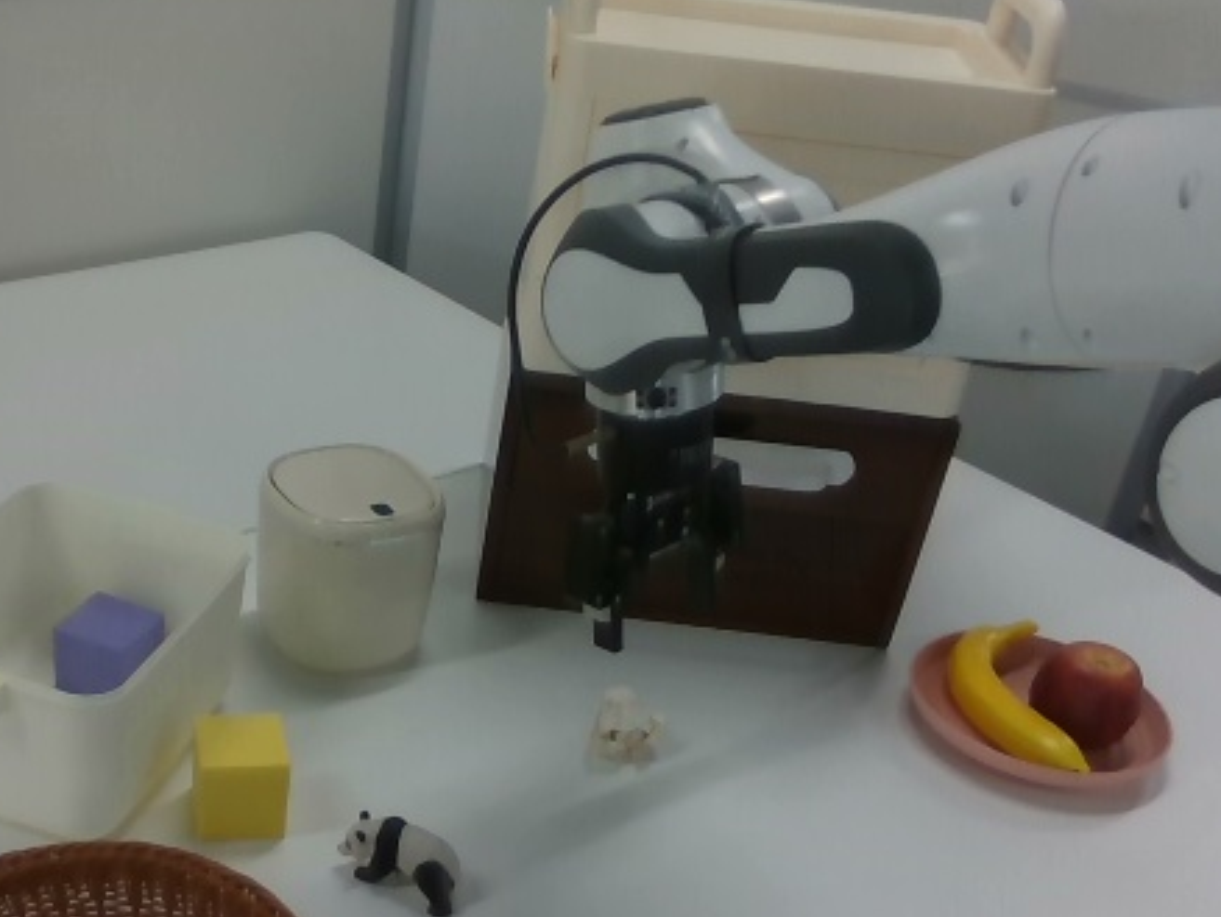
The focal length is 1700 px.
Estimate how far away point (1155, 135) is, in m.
0.697
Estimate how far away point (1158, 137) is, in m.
0.694
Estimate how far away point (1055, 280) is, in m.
0.724
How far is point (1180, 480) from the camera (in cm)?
62.8
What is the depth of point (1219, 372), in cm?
62.5
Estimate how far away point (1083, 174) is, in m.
0.713
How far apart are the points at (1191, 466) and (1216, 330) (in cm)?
9.4
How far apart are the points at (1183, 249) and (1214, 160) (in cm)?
3.6
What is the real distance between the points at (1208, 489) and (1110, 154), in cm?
17.4
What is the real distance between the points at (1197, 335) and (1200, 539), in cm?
11.1
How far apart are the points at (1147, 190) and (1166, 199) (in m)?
0.010
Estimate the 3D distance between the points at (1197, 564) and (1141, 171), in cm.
17.0
